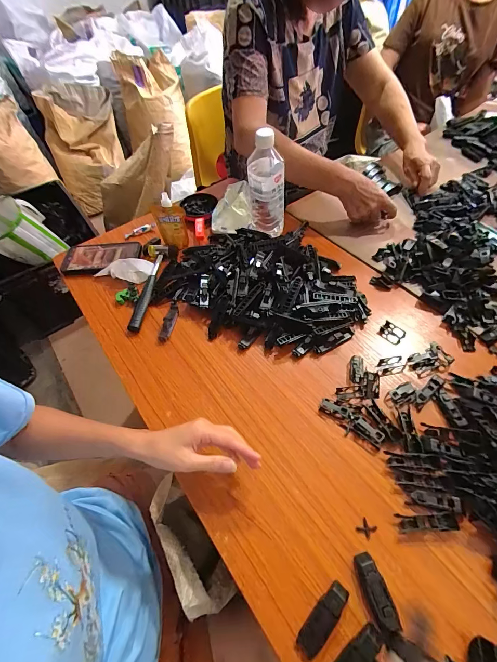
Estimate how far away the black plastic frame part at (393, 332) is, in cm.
52.1
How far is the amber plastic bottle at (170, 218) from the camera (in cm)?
65.2
